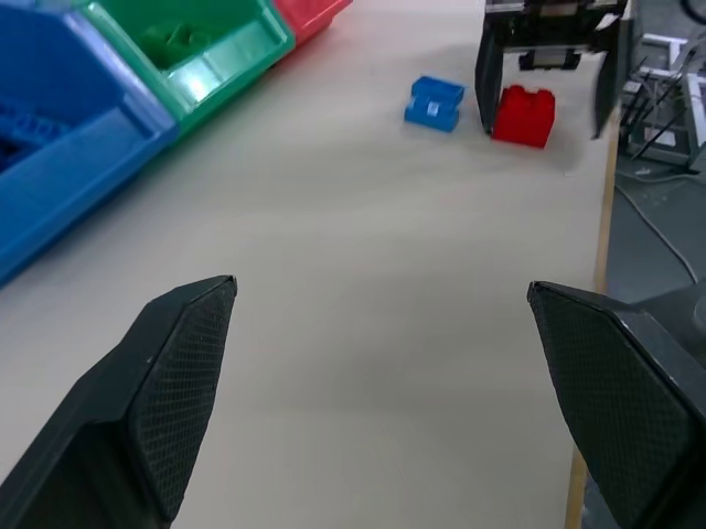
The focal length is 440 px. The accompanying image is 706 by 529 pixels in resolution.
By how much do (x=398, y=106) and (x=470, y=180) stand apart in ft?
0.27

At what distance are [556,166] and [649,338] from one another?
0.21 m

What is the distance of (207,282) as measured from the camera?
0.09 meters

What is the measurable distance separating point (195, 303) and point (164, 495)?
0.03 meters

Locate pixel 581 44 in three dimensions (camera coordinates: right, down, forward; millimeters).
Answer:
(134, -130, 252)

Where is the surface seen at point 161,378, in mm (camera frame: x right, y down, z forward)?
(-28, 17, 64)

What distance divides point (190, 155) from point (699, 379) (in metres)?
0.26

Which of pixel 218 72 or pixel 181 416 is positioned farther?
pixel 218 72

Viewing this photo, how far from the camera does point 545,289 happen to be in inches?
3.80

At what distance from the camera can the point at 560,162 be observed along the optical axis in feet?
0.84

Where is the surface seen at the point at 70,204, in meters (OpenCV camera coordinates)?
(-0.113, -0.025, 0.172)

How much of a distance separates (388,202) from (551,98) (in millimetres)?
119

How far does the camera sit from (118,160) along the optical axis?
18.8 centimetres

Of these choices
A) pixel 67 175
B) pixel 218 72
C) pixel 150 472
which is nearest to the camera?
pixel 150 472

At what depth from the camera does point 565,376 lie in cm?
8.8

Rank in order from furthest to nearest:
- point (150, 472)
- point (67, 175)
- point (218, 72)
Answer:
point (218, 72) > point (67, 175) > point (150, 472)

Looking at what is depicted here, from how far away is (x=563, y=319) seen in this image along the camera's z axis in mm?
89

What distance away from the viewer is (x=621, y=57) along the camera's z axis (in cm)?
23.3

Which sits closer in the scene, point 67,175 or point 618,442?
point 618,442

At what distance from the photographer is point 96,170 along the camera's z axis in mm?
182

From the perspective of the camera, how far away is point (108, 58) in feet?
0.62

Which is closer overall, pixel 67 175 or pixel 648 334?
pixel 648 334
